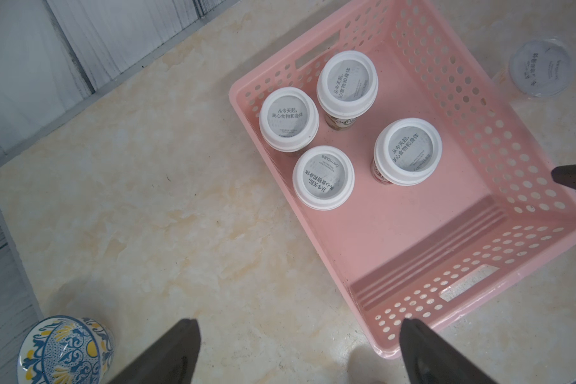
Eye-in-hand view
If the pink basket at (x=423, y=248) were picked up and set down at the blue-patterned bowl at (x=66, y=347), it would have traveled across the image to the left.
For the pink basket at (x=423, y=248) versus the blue-patterned bowl at (x=66, y=347) in the camera frame, the vertical direction is up.
the on-screen vertical direction for getting the yogurt cup at (x=348, y=84) to the blue-patterned bowl at (x=66, y=347) is down
from the camera's view, the yogurt cup at (x=348, y=84) is, relative to the blue-patterned bowl at (x=66, y=347), on the right.
